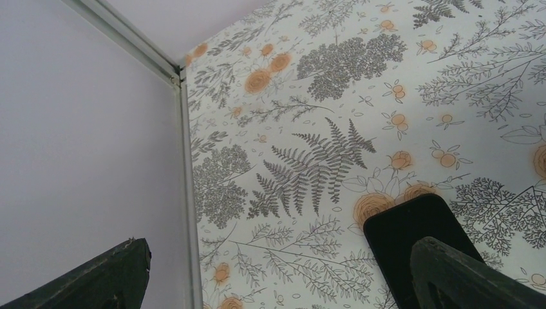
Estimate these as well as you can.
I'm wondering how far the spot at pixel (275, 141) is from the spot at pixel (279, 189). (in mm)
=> roughly 62 mm
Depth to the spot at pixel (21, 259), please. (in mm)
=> roughly 226 mm
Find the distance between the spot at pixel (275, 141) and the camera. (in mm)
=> roughly 338 mm
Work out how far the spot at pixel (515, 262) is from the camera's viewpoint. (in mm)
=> roughly 202 mm
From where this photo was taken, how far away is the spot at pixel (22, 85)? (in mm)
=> roughly 279 mm
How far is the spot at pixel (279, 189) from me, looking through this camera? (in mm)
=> roughly 310 mm
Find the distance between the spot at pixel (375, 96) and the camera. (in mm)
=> roughly 302 mm
